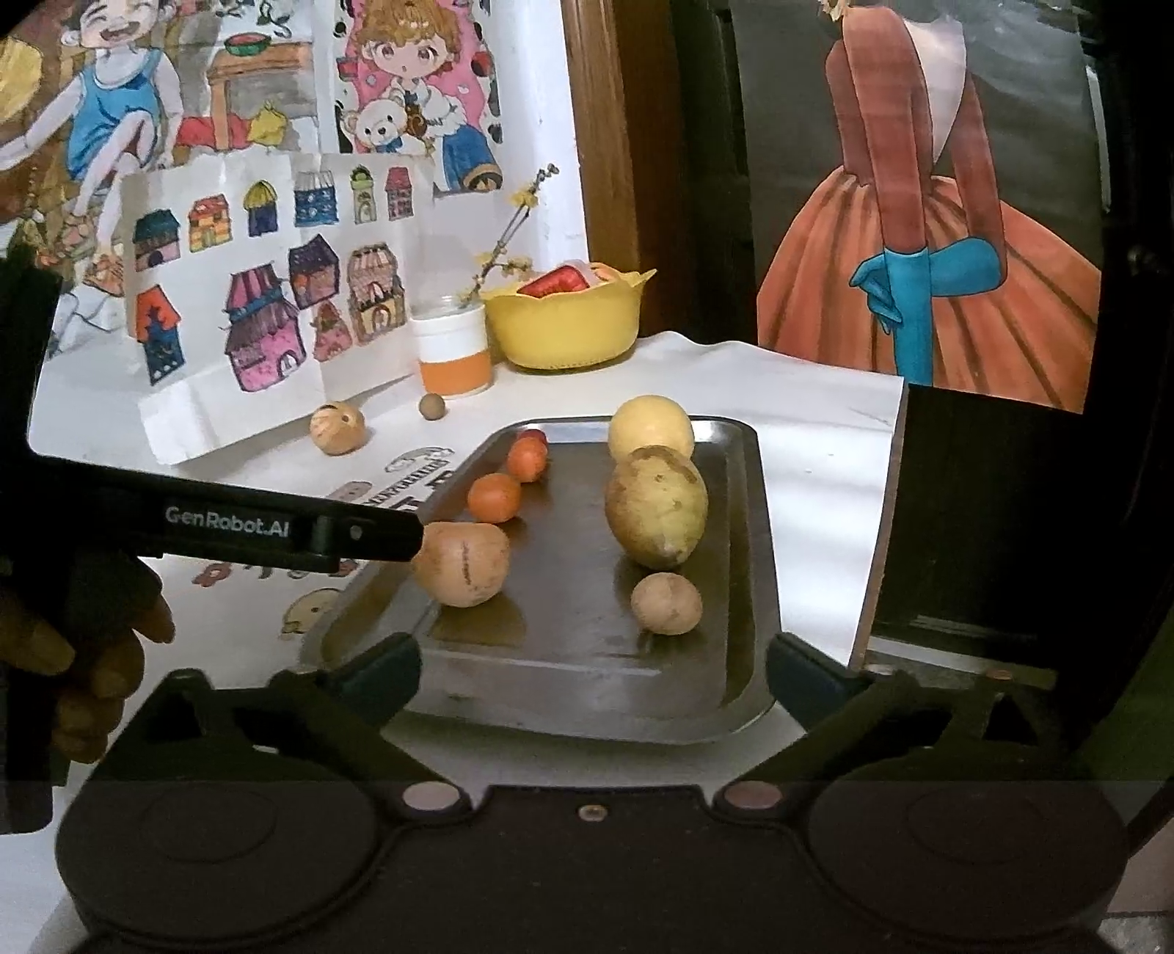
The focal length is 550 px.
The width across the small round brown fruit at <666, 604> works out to 3 cm.
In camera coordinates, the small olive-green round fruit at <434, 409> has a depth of 52 cm.
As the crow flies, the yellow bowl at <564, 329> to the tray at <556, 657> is 43 cm.
